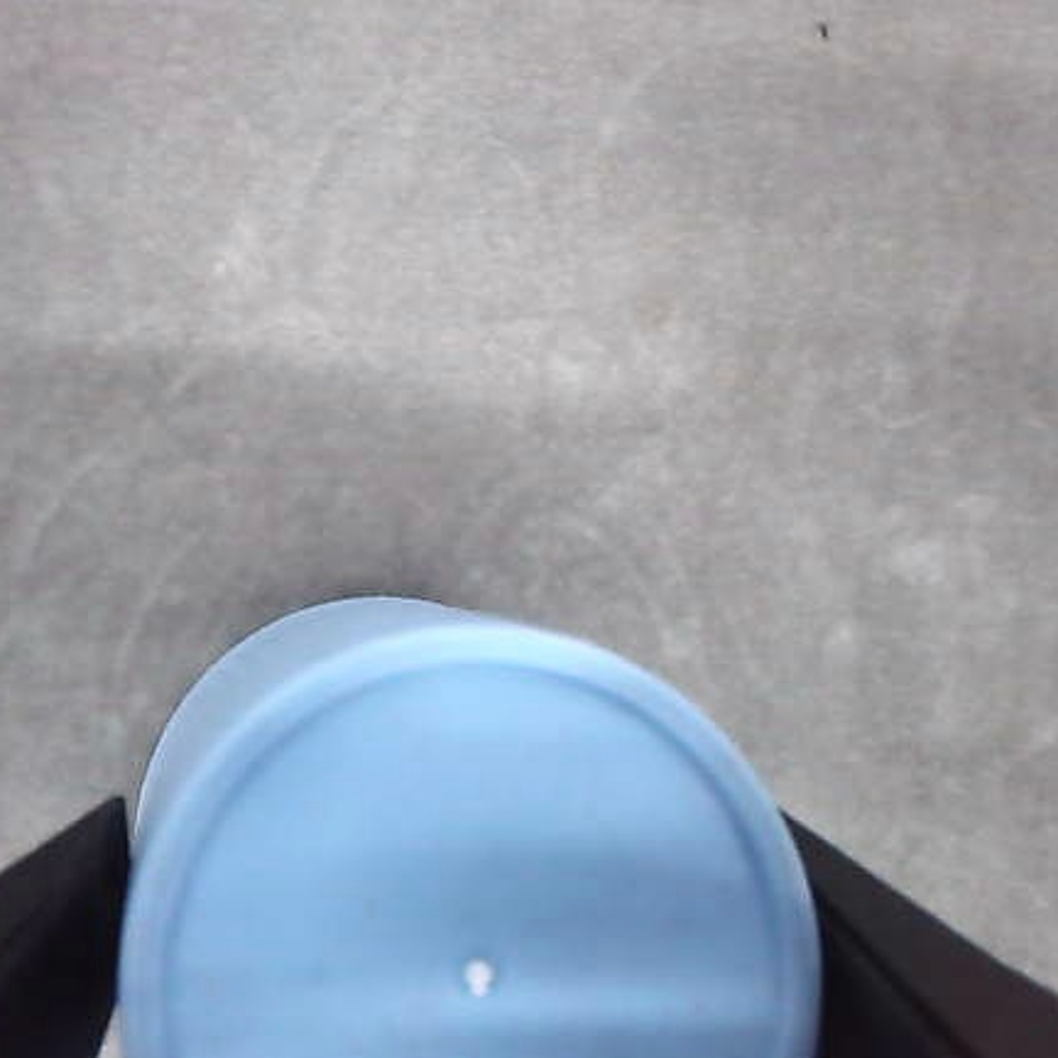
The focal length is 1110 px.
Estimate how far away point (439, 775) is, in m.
0.090
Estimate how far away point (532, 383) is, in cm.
21.4
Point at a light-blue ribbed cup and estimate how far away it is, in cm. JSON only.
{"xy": [468, 897], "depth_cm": 8.9}
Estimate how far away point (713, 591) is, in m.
0.213
